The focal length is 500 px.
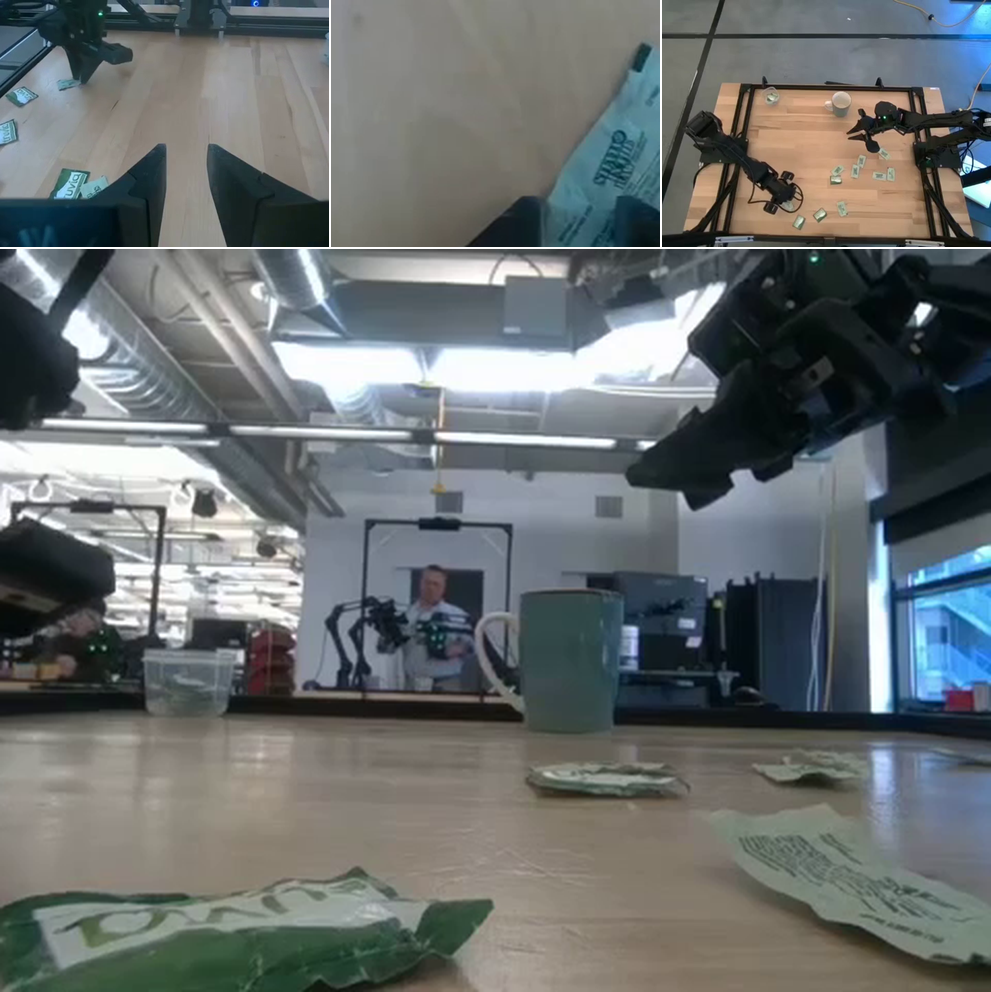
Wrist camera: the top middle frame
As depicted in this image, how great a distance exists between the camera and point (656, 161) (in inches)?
4.48

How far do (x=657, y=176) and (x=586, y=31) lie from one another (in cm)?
3.7

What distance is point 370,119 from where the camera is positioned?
10.7cm

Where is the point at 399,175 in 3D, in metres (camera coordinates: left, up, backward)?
(0.020, -0.011, -0.108)

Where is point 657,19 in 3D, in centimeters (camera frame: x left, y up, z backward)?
(-3.8, 2.4, -11.6)

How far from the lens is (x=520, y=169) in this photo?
11.1 centimetres

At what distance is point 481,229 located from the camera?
10.9cm

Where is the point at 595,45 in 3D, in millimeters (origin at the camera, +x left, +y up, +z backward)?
(-23, 18, -114)

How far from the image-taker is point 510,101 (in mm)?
111

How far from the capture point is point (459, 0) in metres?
0.11

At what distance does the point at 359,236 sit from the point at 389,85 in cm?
3.3

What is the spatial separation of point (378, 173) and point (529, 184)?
0.107ft

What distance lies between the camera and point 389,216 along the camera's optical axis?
0.11 meters

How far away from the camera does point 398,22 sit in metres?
0.11

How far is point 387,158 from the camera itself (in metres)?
0.11

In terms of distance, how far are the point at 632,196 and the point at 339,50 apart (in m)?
0.07

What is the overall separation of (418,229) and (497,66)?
1.54 inches
